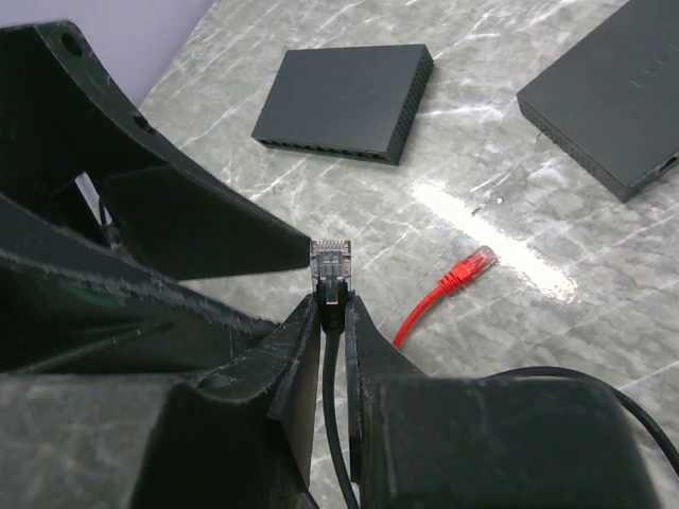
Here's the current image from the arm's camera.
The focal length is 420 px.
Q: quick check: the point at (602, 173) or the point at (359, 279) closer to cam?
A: The point at (602, 173).
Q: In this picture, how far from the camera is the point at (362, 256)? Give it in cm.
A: ~34.3 cm.
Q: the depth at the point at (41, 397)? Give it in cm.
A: ~3.3 cm.
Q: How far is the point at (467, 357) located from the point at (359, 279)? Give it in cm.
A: ~10.4 cm.
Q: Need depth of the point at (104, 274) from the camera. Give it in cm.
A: ~10.3 cm.
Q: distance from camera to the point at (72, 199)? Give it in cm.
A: ~15.3 cm.
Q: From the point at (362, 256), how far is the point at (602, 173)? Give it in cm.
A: ~17.7 cm.
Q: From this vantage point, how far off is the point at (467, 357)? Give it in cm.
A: ~28.0 cm.
